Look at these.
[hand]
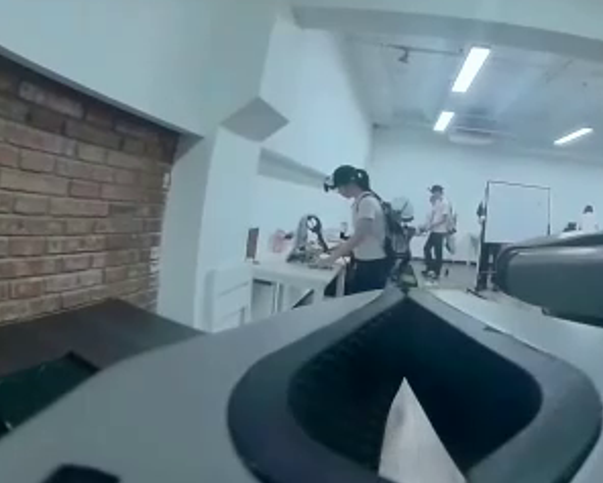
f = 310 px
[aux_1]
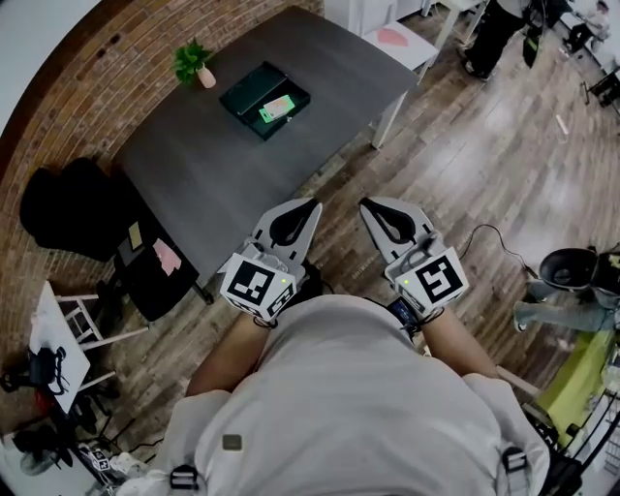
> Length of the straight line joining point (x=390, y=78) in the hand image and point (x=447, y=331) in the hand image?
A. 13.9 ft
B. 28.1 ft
A
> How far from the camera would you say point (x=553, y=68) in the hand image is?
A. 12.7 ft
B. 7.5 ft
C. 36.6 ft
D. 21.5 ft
B
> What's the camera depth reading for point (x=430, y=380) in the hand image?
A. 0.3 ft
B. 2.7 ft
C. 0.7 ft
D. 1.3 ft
A
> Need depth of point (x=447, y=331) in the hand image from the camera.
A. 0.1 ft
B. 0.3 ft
B
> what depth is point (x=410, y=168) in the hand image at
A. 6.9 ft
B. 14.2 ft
B
